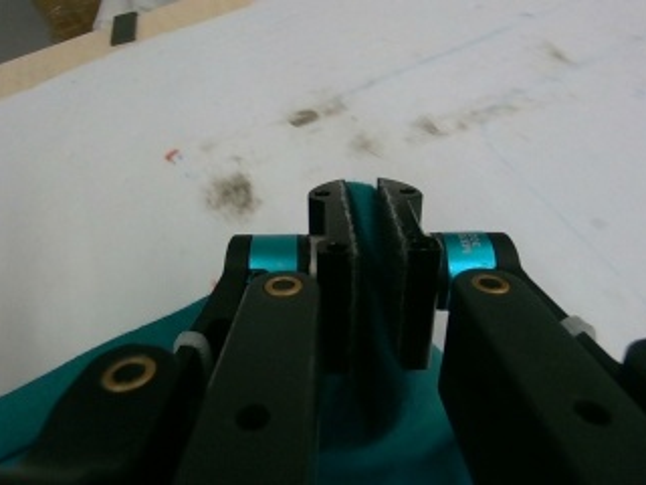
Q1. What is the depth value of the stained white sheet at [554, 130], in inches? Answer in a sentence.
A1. In camera coordinates, the stained white sheet at [554, 130] has a depth of 8.9 inches.

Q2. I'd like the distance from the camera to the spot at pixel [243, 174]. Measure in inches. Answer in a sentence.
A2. Relative to the camera, the spot at pixel [243, 174] sits at a depth of 9.3 inches.

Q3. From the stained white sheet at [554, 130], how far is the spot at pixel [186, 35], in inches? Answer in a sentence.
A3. The distance separating the stained white sheet at [554, 130] and the spot at pixel [186, 35] is roughly 10.2 inches.

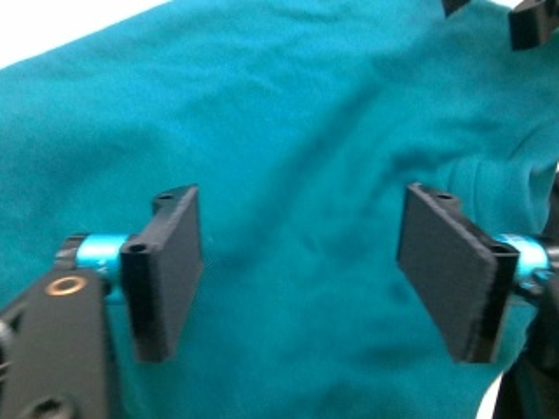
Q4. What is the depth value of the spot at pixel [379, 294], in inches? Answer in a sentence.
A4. In camera coordinates, the spot at pixel [379, 294] has a depth of 4.9 inches.

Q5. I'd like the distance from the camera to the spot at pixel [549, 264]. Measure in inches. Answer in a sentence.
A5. Relative to the camera, the spot at pixel [549, 264] sits at a depth of 3.0 inches.

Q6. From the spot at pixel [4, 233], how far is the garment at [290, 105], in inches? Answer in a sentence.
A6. The distance separating the spot at pixel [4, 233] and the garment at [290, 105] is roughly 4.7 inches.

